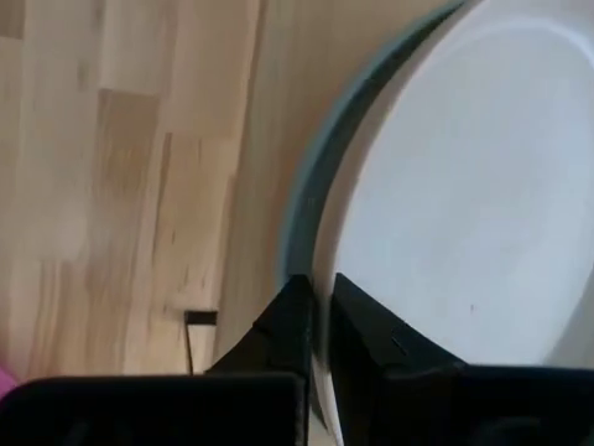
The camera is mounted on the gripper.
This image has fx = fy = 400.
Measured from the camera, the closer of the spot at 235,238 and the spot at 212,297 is the spot at 235,238.
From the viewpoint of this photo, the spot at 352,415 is 8 centimeters away.
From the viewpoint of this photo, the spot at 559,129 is 16 centimeters away.
